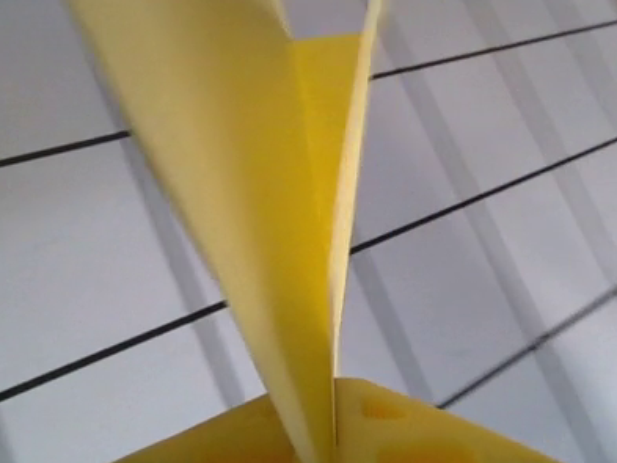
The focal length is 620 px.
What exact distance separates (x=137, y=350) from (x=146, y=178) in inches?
3.39

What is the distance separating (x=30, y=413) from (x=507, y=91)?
1.230ft

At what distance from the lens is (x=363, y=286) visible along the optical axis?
0.356 meters

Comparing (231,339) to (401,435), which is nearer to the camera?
(401,435)

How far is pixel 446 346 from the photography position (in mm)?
369

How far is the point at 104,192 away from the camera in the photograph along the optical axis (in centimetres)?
30.6

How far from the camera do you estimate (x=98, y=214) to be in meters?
0.302

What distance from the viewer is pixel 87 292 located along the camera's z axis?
0.290m

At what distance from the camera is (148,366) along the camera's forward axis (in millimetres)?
293

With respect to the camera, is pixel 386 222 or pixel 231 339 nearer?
pixel 231 339

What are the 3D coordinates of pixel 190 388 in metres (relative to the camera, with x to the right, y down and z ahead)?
(-0.055, 0.073, 0.299)

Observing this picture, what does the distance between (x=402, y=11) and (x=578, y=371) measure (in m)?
0.272

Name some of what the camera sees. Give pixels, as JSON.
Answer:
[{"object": "paper", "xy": [234, 101]}]

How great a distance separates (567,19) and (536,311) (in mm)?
272

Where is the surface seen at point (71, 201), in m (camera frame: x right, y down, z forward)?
(-0.113, -0.015, 0.298)

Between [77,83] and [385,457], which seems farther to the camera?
[77,83]

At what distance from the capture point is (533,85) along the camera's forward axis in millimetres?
474

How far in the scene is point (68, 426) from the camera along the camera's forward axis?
0.272 meters
